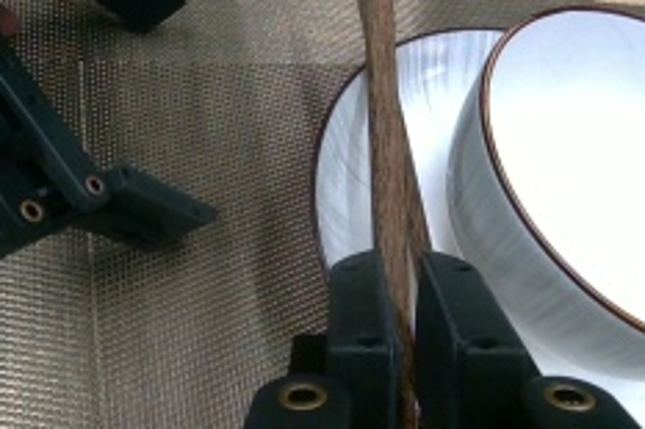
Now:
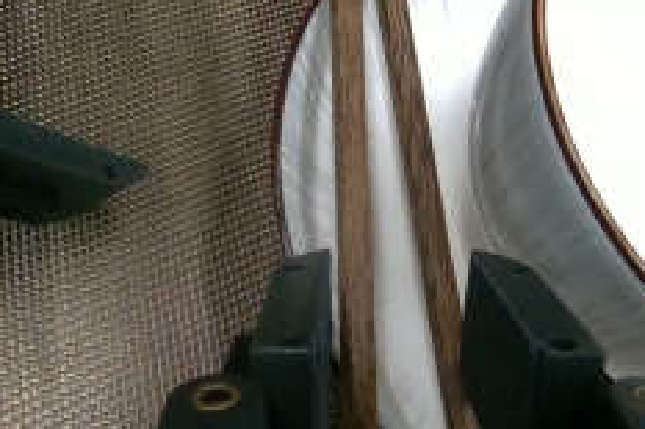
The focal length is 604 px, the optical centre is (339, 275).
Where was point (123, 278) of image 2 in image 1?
[196, 294]
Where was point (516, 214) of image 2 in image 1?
[477, 232]
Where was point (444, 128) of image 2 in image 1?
[429, 185]
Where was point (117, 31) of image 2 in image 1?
[187, 121]
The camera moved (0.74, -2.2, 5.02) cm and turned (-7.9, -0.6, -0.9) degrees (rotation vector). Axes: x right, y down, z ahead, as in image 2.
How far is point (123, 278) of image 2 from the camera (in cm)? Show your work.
Match in image 1: (196, 294)
Lens distortion: small
With the camera's turn undone = (196, 294) rotated by (7.9, 0.6, 0.9) degrees = (202, 208)
Parallax in x = 202 − 123 = 79 px
Pixels from centre = 202 − 339 = -137 px
Depth = (focal length × move right − pixels from centre × move ahead) / parallax = (604 × 0.74 − (-137) × 5.02) / 79 = (446.96 − (-687.74)) / 79 = 1134.7 / 79 = 14.4 cm
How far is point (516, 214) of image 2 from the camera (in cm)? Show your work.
Match in image 1: (477, 232)
Lens distortion: small
With the camera's turn undone = (477, 232) rotated by (7.9, 0.6, 0.9) degrees = (488, 149)
Parallax in y = 149 − 214 = -65 px
Pixels from centre = 149 − 275 = -126 px
Depth = (focal length × move down − pixels from centre × move ahead) / parallax = (604 × (-2.2) − (-126) × 5.02) / (-65) = (-1328.8 − (-632.52)) / (-65) = -696.28 / (-65) = 10.7 cm
